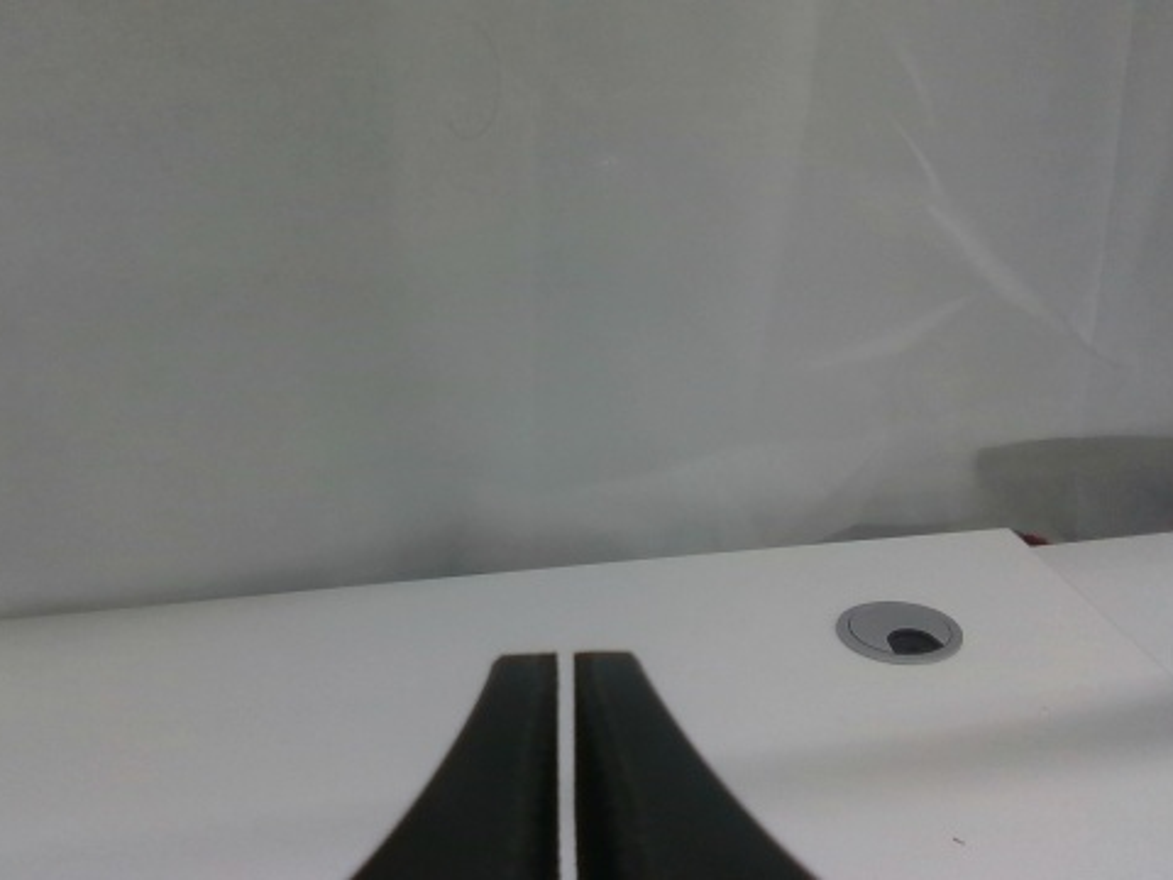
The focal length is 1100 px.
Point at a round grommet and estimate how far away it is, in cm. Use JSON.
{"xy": [907, 634], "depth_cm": 54.0}
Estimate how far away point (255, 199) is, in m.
0.543
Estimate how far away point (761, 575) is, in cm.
60.8
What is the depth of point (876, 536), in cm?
68.8
